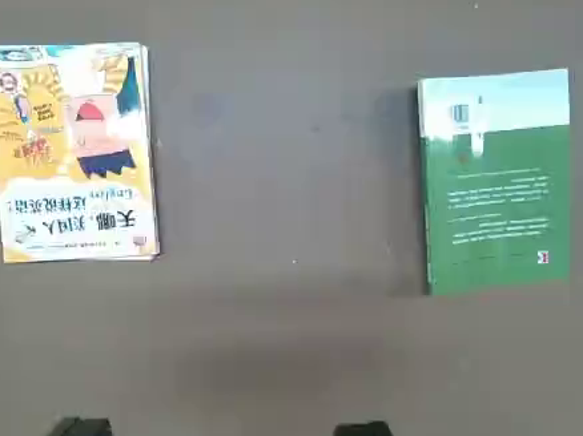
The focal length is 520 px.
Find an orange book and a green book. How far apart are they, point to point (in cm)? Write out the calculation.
Orange book: at (71, 149), depth ≈ 56.8 cm
Green book: at (494, 182), depth ≈ 58.1 cm
Gap in the image plane ≈ 47.6 cm
Depth gap = 58.1 − 56.8 = 1.3 cm
Straight-line distance = √(gap in the image plane² + depth gap²) = √(47.6² + 1.3²) = 47.6 cm
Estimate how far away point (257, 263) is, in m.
0.616
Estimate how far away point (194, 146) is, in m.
0.593
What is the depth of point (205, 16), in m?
0.569
